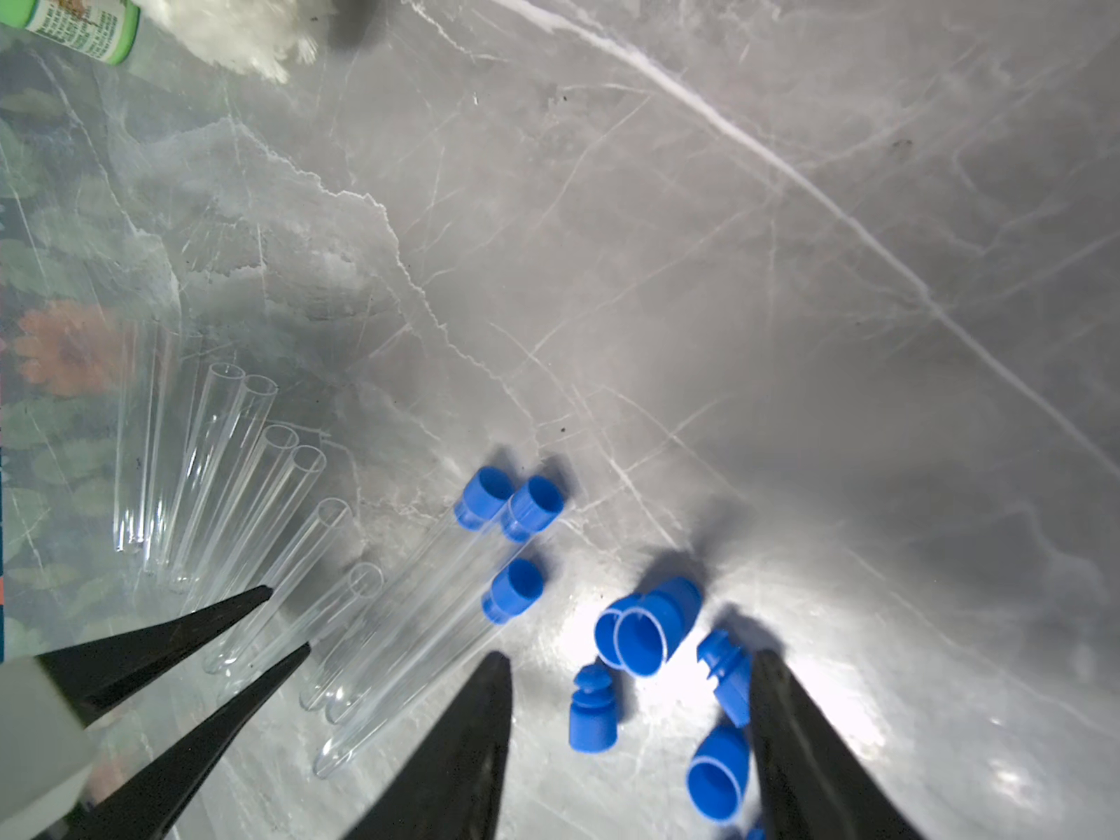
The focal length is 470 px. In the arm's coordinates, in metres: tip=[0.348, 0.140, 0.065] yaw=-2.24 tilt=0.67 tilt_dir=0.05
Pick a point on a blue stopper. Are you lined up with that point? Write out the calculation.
Blue stopper: pixel (672, 605)
Going straight down, the gripper lands at: (670, 626)
Error right in the picture: about -0.002 m
Error up in the picture: about 0.004 m
Picture right, in the arm's axes = (cos(yaw), sin(yaw)) = (cos(-2.24), sin(-2.24)) = (-0.620, -0.784)
Picture up, in the arm's axes = (-sin(yaw), cos(yaw)) = (0.784, -0.620)
Move = error right * picture right + error up * picture up = -0.002 * (-0.620, -0.784) + 0.004 * (0.784, -0.620) = (0.004, -0.001) m
New position = tip + move = (0.348, 0.140) + (0.004, -0.001) = (0.352, 0.139) m
Length of the move = sqrt(0.004^2 + (-0.001)^2) = 0.004 m
Lined up (within 0.02 m)? 0.004 < 0.02, so yes
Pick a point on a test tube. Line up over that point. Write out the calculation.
Test tube: pixel (518, 584)
Going straight down, the gripper lands at: (670, 626)
Error right in the picture: about -0.061 m
Error up in the picture: about -0.004 m
Picture right, in the arm's axes = (cos(yaw), sin(yaw)) = (cos(-2.24), sin(-2.24)) = (-0.620, -0.784)
Picture up, in the arm's axes = (-sin(yaw), cos(yaw)) = (0.784, -0.620)
Move = error right * picture right + error up * picture up = -0.061 * (-0.620, -0.784) + (-0.004) * (0.784, -0.620) = (0.035, 0.050) m
New position = tip + move = (0.348, 0.140) + (0.035, 0.050) = (0.383, 0.190) m
Length of the move = sqrt(0.035^2 + 0.050^2) = 0.061 m
Lined up to begin with (within 0.02 m)? 0.061 >= 0.02, so no
